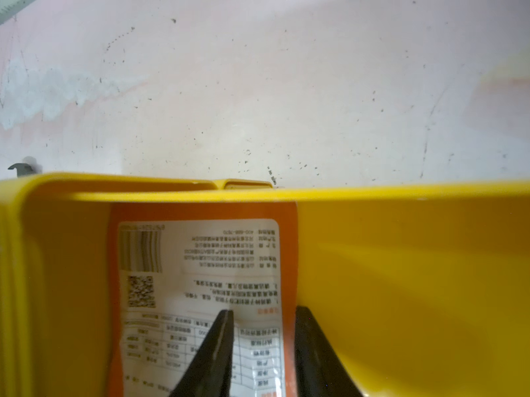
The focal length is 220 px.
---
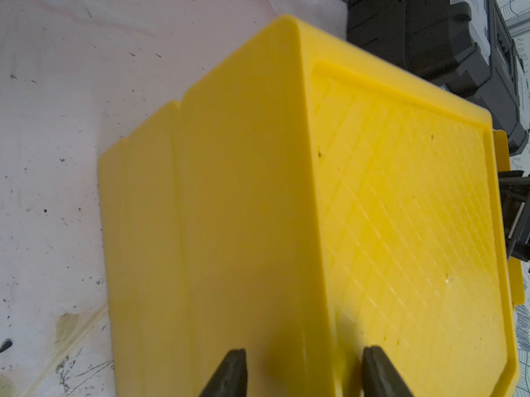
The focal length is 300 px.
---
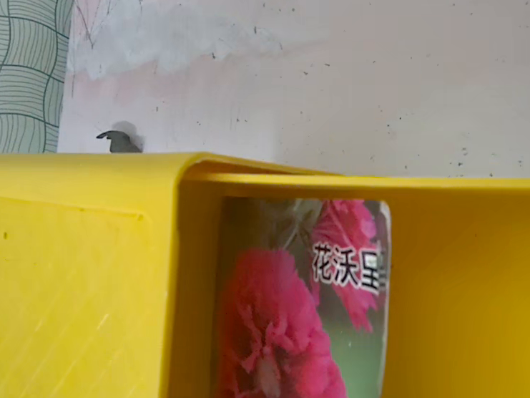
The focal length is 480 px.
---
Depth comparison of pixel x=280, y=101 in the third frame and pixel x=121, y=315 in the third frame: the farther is pixel x=280, y=101 in the third frame.
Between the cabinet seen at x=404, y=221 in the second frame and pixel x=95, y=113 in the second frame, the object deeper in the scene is pixel x=95, y=113 in the second frame.
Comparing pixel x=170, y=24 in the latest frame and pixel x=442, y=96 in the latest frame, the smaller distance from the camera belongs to pixel x=442, y=96 in the latest frame.
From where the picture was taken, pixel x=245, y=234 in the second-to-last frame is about 10.0 centimetres away.
